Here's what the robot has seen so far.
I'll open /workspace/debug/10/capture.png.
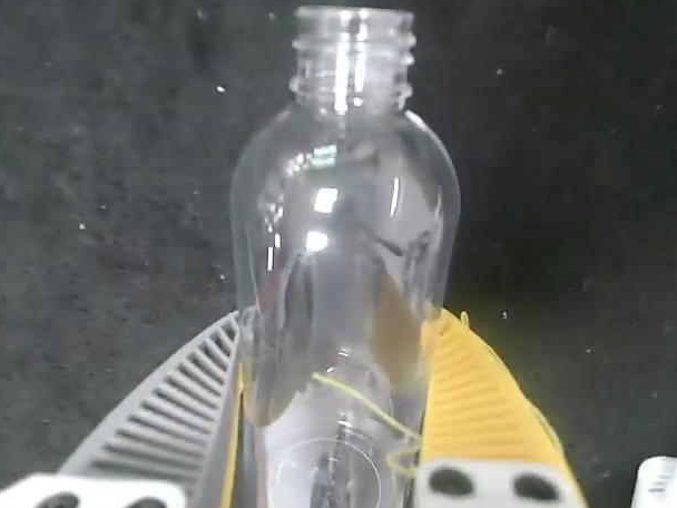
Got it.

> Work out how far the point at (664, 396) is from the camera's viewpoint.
149 mm
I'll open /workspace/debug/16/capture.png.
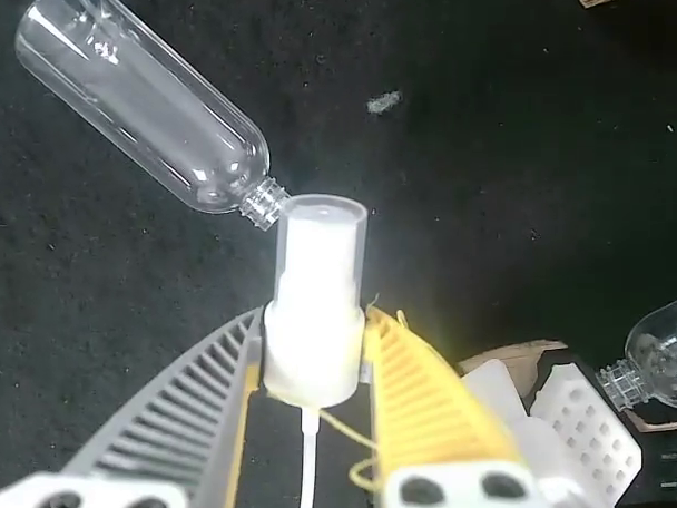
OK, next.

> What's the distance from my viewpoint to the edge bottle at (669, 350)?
211 mm
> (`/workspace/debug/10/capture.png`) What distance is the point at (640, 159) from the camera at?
120 mm
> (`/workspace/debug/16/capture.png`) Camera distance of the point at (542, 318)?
232 mm
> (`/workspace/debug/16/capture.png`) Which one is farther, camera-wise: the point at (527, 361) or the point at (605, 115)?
the point at (527, 361)
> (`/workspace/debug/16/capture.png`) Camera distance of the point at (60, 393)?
276 mm
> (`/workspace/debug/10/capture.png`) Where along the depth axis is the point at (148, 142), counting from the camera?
118 mm
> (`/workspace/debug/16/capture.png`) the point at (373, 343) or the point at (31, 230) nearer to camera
the point at (373, 343)
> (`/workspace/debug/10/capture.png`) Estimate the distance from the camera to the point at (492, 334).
140 mm
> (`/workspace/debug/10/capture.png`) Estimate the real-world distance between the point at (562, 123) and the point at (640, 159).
21 mm
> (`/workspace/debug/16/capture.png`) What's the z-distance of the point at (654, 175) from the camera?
209 mm
